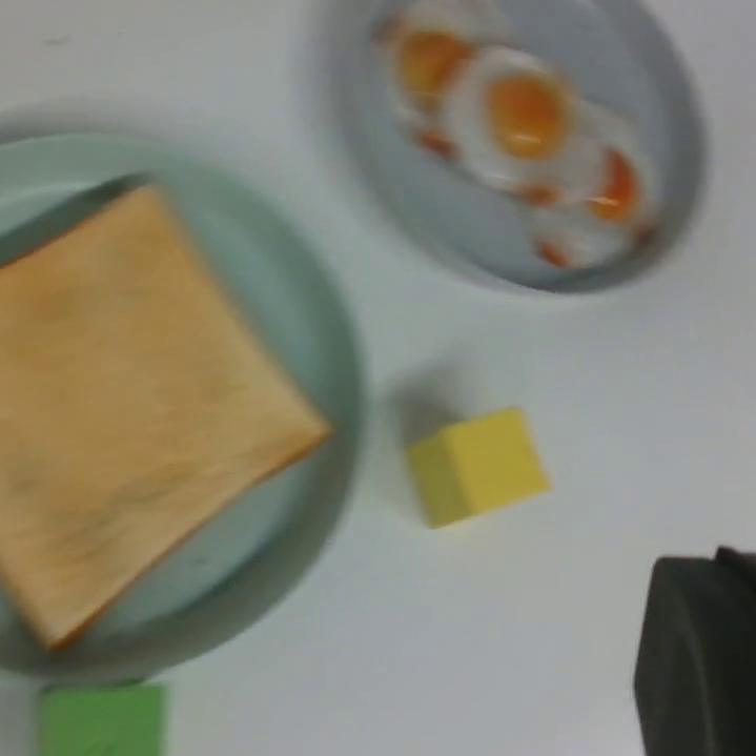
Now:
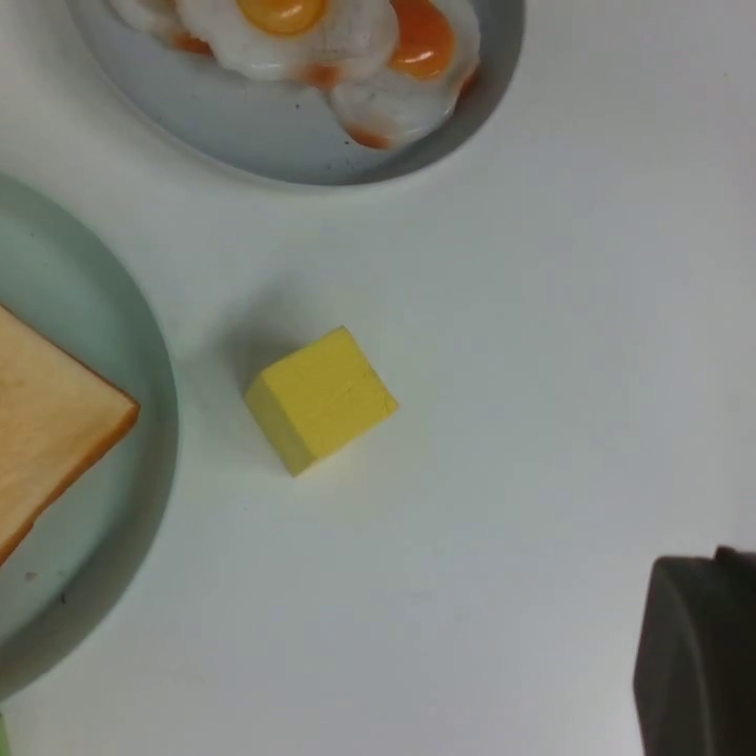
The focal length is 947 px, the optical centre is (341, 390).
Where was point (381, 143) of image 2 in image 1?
[561, 263]
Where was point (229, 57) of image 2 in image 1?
[470, 161]
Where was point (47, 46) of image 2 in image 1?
[310, 109]
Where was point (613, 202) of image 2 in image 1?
[741, 367]
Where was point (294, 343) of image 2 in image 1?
[459, 414]
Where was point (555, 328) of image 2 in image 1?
[675, 463]
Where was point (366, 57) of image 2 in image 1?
[575, 190]
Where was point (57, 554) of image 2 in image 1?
[228, 546]
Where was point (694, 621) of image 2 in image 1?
on the gripper
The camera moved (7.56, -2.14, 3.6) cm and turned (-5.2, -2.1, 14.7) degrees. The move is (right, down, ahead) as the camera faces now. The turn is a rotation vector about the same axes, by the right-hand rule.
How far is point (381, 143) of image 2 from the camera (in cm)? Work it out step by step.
Same point in image 1: (561, 263)
Lens distortion: small
With the camera's turn undone = (561, 263) rotated by (5.2, 2.1, -14.7) degrees = (550, 116)
Parallax in x = 550 - 381 = 169 px
Pixels from centre = 550 - 341 = 209 px
Depth = (focal length * move right - pixels from centre * move ahead) / parallax = (947 * 7.56 - 209 * 3.6) / 169 = (7159.32 - 752.4) / 169 = 6406.92 / 169 = 37.9 cm
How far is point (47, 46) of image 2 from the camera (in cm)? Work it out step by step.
Same point in image 1: (310, 109)
Lens distortion: small
With the camera's turn undone = (310, 109) rotated by (5.2, 2.1, -14.7) degrees = (260, 28)
Parallax in x = 260 - 47 = 213 px
Pixels from centre = 260 - 341 = -81 px
Depth = (focal length * move right - pixels from centre * move ahead) / parallax = (947 * 7.56 - (-81) * 3.6) / 213 = (7159.32 - (-291.6)) / 213 = 7450.92 / 213 = 35.0 cm
